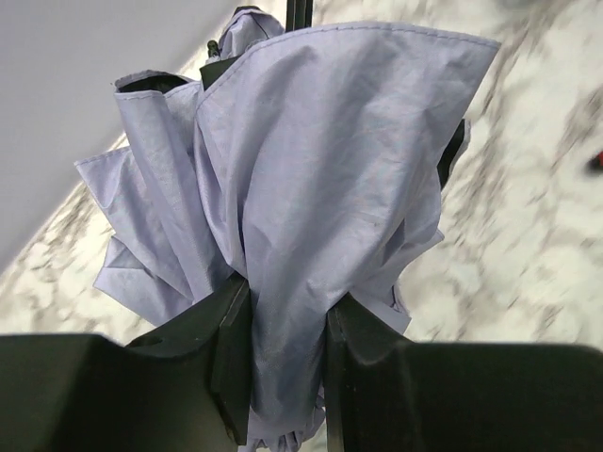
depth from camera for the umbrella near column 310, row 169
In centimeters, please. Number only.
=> 9.1
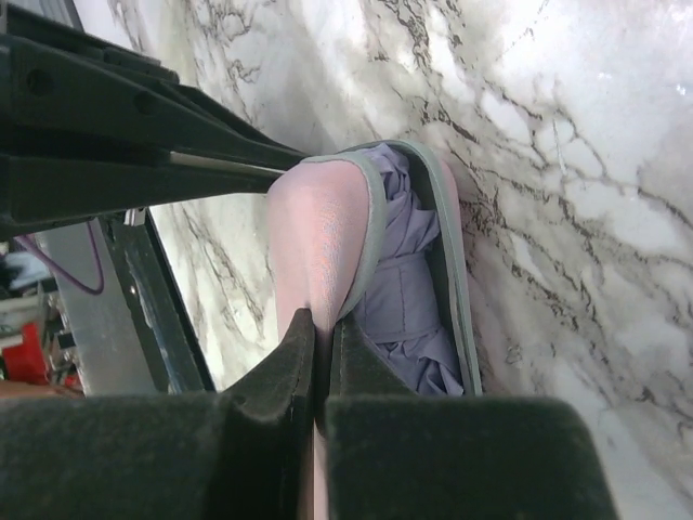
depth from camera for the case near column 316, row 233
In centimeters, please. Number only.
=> 13.0
